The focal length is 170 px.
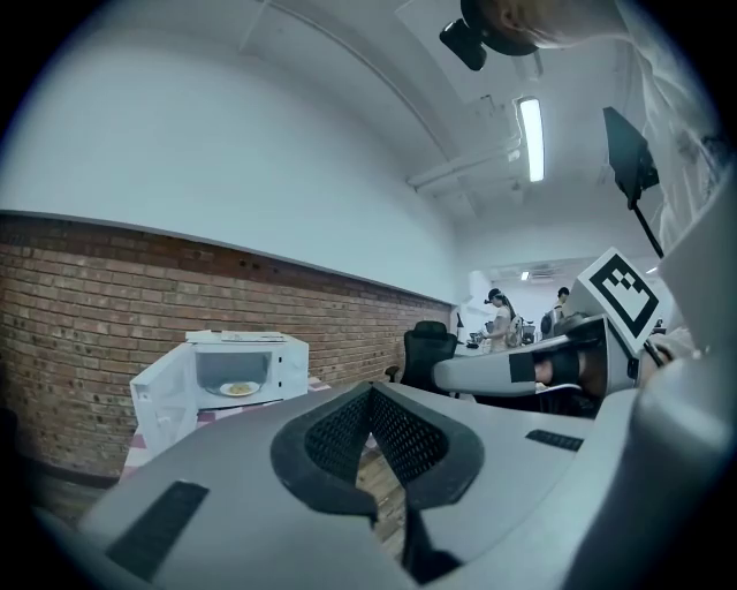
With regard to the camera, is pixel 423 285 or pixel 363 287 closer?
pixel 363 287

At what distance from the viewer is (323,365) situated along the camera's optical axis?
117.3cm

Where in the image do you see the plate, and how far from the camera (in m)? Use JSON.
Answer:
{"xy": [238, 391], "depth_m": 0.518}

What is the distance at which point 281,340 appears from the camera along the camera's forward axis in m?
0.643

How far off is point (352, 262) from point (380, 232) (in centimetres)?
45.5

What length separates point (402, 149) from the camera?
172.5 centimetres

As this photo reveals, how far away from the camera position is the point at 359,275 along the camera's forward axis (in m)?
1.292

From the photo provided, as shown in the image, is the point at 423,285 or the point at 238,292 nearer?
the point at 238,292

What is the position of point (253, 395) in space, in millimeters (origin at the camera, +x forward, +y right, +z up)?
(540, -441, -391)

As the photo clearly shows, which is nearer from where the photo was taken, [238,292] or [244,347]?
[244,347]

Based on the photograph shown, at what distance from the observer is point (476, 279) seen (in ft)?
10.965

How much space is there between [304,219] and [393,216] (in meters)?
0.980

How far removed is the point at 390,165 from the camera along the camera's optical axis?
167.9 cm

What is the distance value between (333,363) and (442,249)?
2312 millimetres

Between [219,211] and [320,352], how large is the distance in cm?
103.5

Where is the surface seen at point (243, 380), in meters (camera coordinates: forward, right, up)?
(0.631, -0.560, -0.388)

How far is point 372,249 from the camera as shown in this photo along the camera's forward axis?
1401mm

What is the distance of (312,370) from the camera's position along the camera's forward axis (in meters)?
1.111
